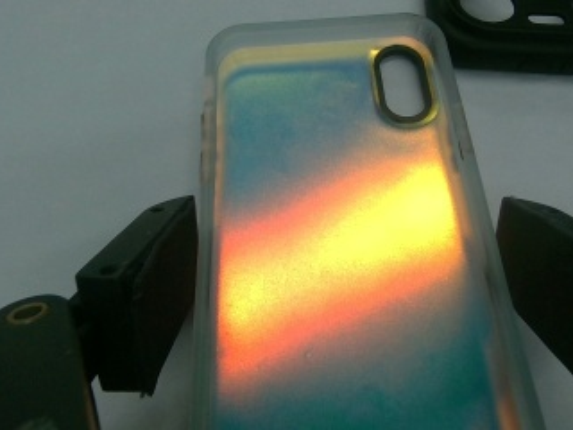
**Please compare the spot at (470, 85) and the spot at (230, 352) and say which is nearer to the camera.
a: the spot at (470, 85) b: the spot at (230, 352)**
b

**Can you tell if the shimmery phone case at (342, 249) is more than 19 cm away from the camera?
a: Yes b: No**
b

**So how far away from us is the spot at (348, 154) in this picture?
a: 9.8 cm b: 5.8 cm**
a

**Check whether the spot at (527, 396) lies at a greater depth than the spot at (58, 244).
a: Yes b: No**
b

